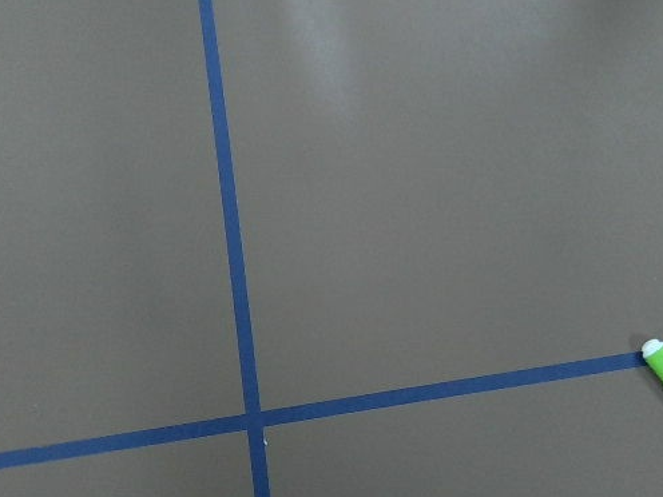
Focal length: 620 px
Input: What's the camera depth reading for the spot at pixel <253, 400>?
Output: 0.41 meters.
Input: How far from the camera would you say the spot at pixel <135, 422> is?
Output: 0.41 meters.
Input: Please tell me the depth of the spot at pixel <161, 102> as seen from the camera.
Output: 0.46 meters.
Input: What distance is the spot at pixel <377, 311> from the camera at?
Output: 0.42 meters.
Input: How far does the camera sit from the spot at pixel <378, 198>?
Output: 0.44 meters.
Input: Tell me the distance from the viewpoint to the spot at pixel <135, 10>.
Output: 0.48 meters.
